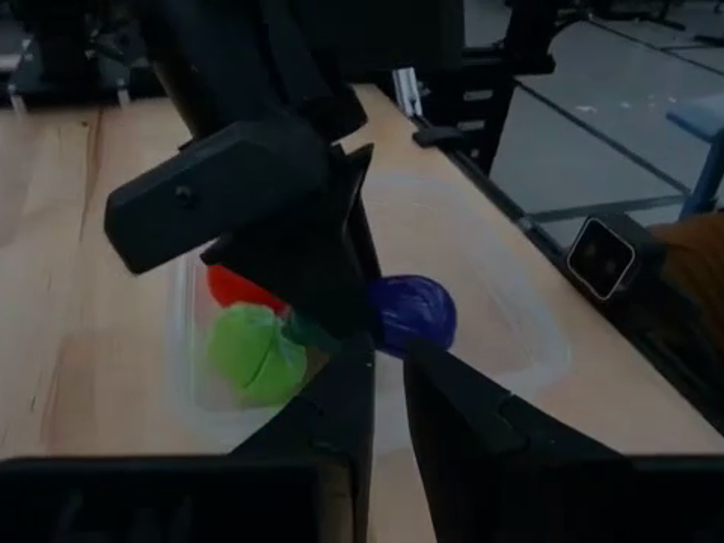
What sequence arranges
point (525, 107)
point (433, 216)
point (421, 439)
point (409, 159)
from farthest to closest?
point (525, 107), point (409, 159), point (433, 216), point (421, 439)

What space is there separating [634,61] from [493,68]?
3.90 m

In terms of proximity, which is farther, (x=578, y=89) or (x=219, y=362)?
(x=578, y=89)

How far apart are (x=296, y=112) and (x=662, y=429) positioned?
258mm

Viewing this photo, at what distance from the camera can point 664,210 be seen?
2.12m

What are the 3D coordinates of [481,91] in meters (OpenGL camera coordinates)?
(0.173, 0.261, -0.715)

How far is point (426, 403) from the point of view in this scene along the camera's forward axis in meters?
0.09

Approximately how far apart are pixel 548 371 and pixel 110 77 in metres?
0.55

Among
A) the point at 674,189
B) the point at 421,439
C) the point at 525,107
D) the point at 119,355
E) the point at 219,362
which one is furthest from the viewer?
the point at 525,107

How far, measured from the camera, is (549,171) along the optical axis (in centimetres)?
231.3

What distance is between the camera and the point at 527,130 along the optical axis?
2665mm

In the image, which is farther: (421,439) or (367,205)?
(367,205)

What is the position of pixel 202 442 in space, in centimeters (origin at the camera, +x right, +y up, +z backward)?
(-8.0, -8.6, -24.0)

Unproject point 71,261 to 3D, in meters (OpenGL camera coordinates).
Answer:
(-0.206, 0.007, -0.337)

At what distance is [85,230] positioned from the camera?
14.40 inches

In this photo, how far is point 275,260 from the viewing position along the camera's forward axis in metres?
0.18

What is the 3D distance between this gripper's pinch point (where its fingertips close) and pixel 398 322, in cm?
9.4

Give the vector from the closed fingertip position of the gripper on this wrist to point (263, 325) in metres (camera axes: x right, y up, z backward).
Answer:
(-0.055, -0.007, -0.131)

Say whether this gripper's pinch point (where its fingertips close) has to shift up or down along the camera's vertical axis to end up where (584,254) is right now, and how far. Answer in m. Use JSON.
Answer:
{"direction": "up", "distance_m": 0.032}

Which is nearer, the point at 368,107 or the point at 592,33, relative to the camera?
the point at 368,107

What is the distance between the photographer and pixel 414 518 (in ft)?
0.72

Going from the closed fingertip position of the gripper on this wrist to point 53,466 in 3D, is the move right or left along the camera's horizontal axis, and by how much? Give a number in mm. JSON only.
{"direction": "left", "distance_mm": 29}

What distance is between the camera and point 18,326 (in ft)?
0.94

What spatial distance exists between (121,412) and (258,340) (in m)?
0.09

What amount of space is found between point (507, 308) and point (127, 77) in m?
0.49

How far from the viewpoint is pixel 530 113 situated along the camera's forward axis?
2.84 m

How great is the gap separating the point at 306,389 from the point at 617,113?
3.40 metres
